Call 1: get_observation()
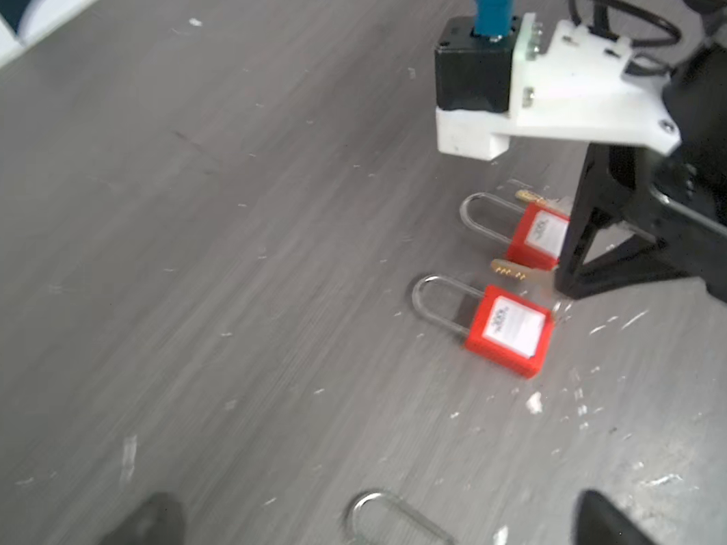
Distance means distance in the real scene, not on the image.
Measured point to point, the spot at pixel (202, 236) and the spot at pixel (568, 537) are 29.1 cm apart.
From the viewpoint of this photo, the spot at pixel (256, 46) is 42.1 cm away.
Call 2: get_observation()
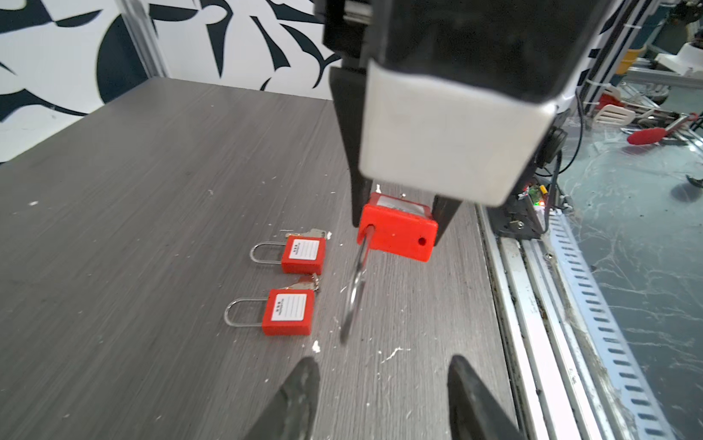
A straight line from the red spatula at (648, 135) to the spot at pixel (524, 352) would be 59.7 cm long.
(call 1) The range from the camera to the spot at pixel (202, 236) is 33.5 cm.
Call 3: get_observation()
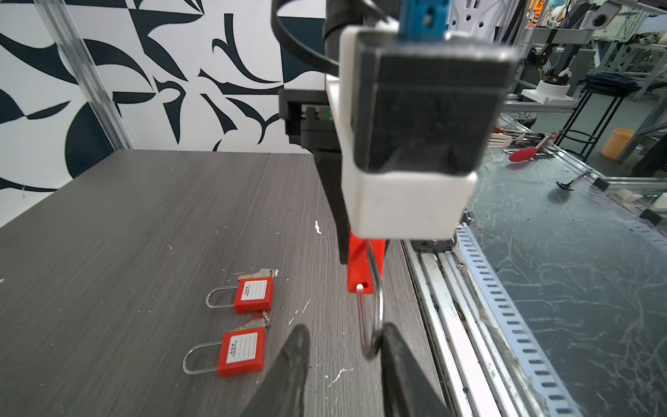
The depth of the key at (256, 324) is 32.3 cm.
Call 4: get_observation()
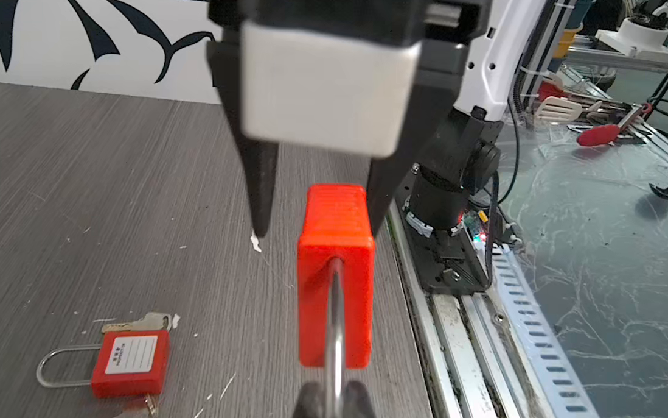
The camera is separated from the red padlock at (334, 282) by 10.3 cm.
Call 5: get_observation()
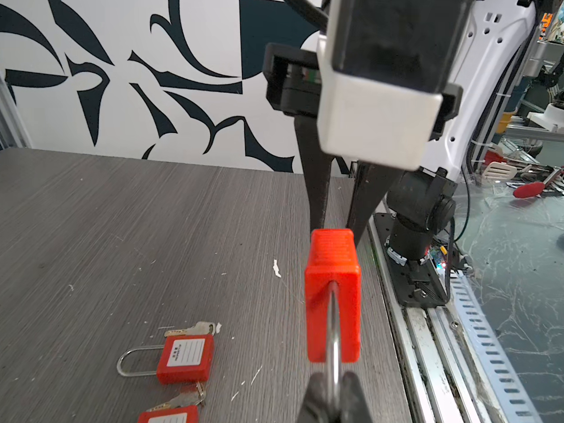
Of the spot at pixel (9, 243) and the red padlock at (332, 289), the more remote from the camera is the spot at pixel (9, 243).
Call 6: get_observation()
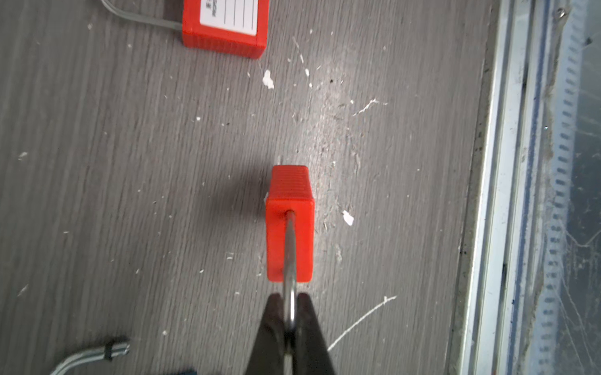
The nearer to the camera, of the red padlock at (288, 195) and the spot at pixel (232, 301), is the red padlock at (288, 195).
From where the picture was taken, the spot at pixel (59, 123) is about 12.6 cm away.
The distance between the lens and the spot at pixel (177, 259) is 15.5 cm.
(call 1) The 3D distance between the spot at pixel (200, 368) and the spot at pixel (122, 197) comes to 14.7 cm.
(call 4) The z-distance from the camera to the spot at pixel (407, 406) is 33.2 cm.
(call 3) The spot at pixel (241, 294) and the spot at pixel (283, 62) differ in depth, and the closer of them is the spot at pixel (241, 294).
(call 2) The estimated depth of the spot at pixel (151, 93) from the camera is 65.1 cm.
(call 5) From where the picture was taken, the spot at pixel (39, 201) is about 55.9 cm away.
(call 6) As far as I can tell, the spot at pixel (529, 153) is 26.6 cm from the camera.
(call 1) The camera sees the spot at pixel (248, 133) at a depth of 37.5 cm.
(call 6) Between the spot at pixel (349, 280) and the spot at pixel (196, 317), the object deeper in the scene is the spot at pixel (349, 280).
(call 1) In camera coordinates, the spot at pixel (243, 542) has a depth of 25.3 cm.
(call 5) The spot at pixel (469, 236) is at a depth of 49.6 cm.
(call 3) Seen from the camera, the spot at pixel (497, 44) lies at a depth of 4.4 cm.
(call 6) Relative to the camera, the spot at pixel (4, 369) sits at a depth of 13.0 cm.
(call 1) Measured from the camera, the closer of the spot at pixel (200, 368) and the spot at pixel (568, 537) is the spot at pixel (568, 537).
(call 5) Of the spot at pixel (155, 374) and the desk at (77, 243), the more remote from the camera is the desk at (77, 243).
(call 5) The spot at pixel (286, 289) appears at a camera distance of 40.8 cm.
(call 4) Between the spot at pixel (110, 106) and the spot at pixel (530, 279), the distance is 59.9 cm.
